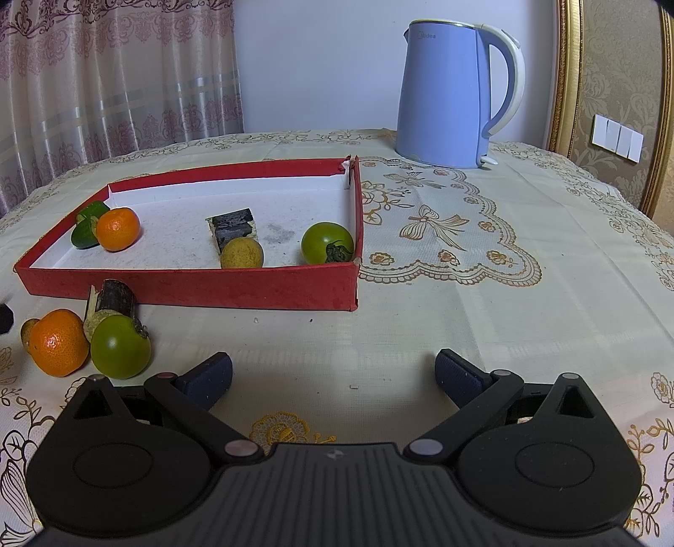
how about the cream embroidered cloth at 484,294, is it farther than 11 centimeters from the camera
Yep
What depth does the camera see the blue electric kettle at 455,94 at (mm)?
Around 364 millimeters
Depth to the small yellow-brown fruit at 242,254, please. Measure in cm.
Around 19.4 centimeters
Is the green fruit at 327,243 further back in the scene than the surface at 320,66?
Nope
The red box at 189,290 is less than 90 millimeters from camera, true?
Nope
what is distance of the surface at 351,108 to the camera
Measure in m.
Around 1.037 meters
